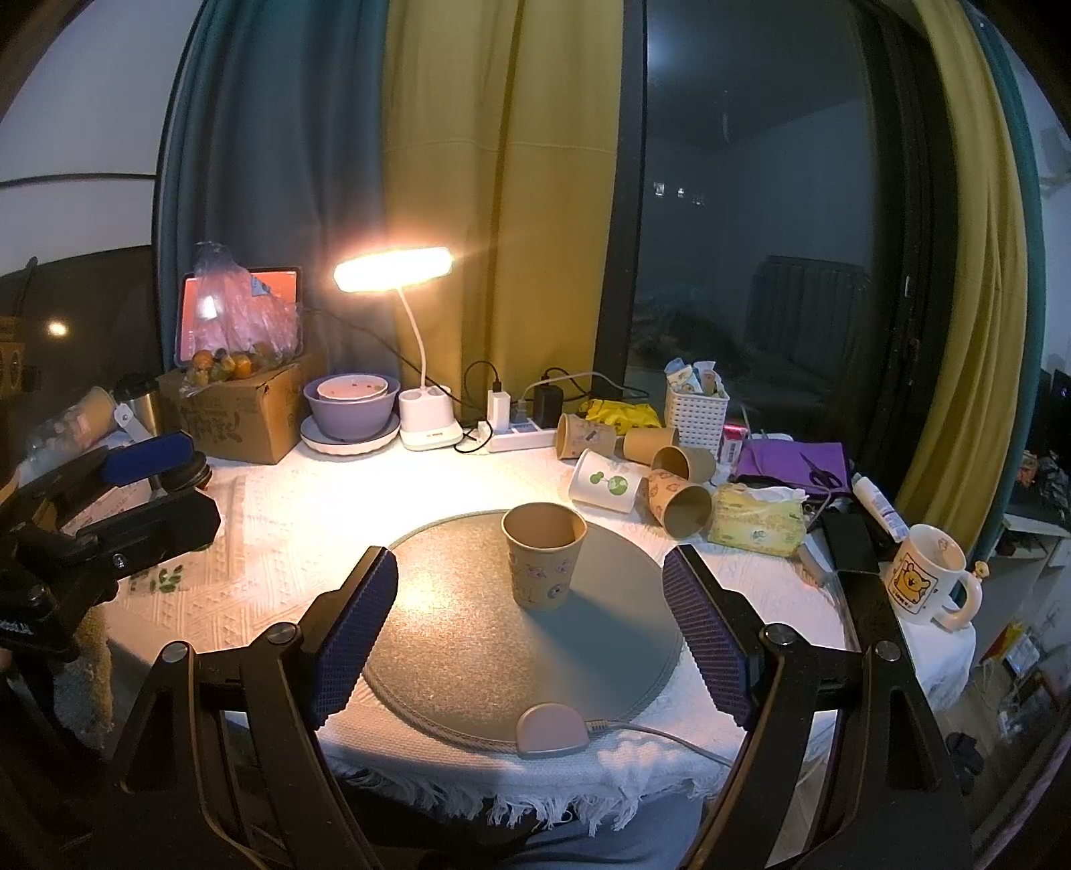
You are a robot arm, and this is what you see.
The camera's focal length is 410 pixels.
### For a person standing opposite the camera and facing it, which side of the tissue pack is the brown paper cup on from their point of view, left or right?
right

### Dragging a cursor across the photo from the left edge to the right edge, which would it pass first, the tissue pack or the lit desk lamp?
the lit desk lamp

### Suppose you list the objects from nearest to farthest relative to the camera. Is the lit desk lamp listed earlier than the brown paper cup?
no

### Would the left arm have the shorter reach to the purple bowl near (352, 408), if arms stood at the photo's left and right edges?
yes

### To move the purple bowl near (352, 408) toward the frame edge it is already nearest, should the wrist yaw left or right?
right

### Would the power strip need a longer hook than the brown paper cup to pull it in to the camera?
yes

